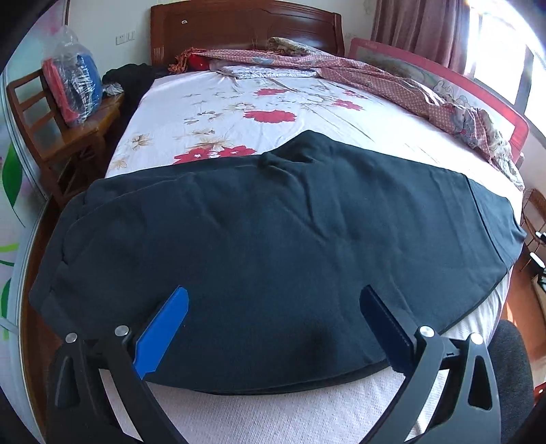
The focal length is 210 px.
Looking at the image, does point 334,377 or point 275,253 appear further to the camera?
point 275,253

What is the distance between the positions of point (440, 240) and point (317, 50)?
5.122 feet

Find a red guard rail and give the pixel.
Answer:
(478, 95)

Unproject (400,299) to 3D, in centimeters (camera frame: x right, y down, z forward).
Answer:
(10.4, 5.7, 14.2)

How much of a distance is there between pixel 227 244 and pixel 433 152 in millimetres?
540

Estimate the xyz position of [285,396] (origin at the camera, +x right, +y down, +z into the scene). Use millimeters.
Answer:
(9, 110, 106)

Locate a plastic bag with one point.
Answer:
(75, 85)

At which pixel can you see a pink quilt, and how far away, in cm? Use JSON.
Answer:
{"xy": [409, 89], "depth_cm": 62.9}

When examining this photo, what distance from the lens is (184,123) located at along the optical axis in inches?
13.73

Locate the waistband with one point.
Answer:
[491, 218]

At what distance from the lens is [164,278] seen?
120 millimetres

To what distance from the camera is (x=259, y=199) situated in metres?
0.179

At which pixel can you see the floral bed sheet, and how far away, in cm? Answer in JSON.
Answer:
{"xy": [238, 102], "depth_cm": 44.6}

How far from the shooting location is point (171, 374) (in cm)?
9.2

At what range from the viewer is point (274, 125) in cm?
35.0

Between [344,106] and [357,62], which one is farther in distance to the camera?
[357,62]

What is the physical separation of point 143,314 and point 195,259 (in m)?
0.051

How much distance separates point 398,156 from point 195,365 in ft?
1.393

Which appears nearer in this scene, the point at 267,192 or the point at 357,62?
the point at 267,192

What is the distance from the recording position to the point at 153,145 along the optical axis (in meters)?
0.292

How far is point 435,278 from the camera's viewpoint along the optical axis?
0.156 metres

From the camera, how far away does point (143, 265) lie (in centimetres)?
12.0

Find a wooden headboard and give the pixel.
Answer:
(246, 30)
